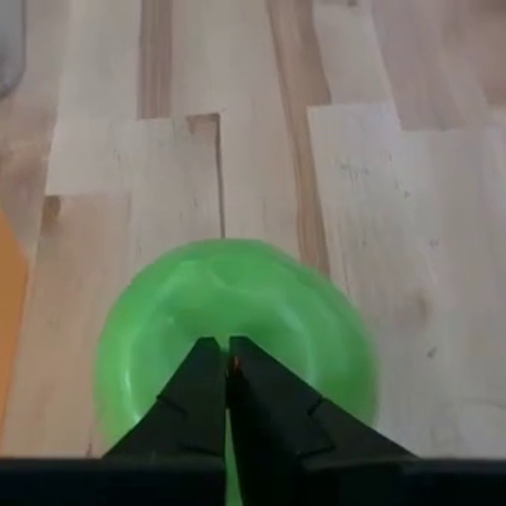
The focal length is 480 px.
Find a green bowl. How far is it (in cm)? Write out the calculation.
Location: (226, 288)
Opposite edges: (100, 346), (362, 326)
Apparent size = √((362 - 100)² + (346 - 326)²) = 263 px
Physical size ≈ 7.1 cm
Distance from the camera = focal length × physical size / apparent size = 480 × 7.1 / 263 = 13.0 cm
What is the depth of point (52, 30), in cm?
28.9
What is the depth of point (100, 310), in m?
0.208
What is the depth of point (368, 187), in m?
0.220
